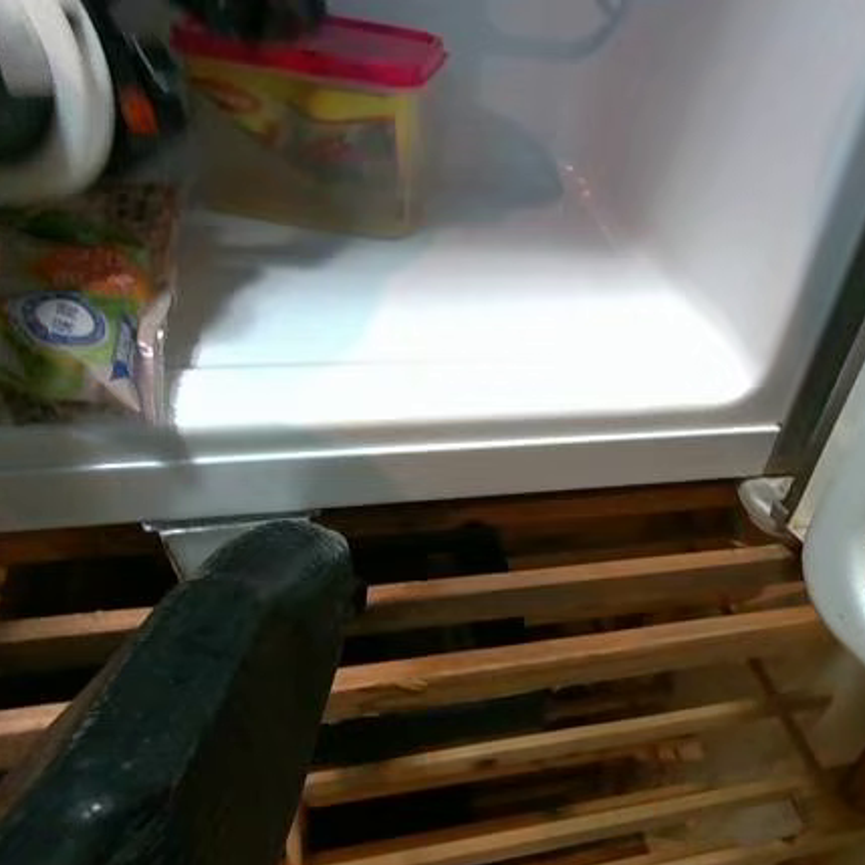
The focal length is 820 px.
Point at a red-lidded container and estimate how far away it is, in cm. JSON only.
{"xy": [311, 126], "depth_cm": 32.3}
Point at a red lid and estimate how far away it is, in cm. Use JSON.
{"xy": [361, 51], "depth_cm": 31.5}
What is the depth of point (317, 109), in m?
0.318
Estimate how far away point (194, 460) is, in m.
0.239
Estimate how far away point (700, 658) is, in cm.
26.4
